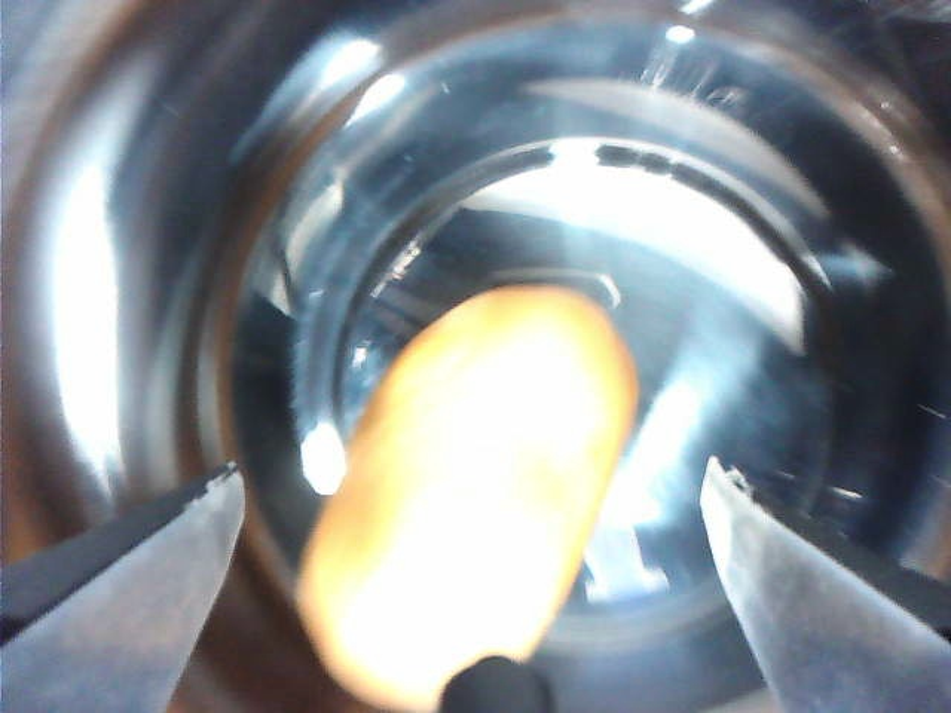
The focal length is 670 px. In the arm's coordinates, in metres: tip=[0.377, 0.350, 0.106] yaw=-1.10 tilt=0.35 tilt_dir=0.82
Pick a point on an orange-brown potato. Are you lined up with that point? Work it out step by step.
Orange-brown potato: pixel (476, 476)
Where the gripper would land: (486, 483)
Error right in the image ≈ -0.001 m
Error up in the image ≈ 0.005 m
Image right, in the arm's axes = (cos(yaw), sin(yaw)) = (cos(-1.10), sin(-1.10)) = (0.454, -0.891)
Image up, in the arm's axes = (-sin(yaw), cos(yaw)) = (0.891, 0.454)
Move = error right · image right + error up · image up = -0.001 · (0.454, -0.891) + 0.005 · (0.891, 0.454) = (0.004, 0.003) m
Target = tip + move = (0.377, 0.350) + (0.004, 0.003) = (0.381, 0.353) m
Distance to move = √(0.004² + 0.003²) = 0.005 m
Lined up (within 0.02 m)? 0.005 < 0.02, so yes
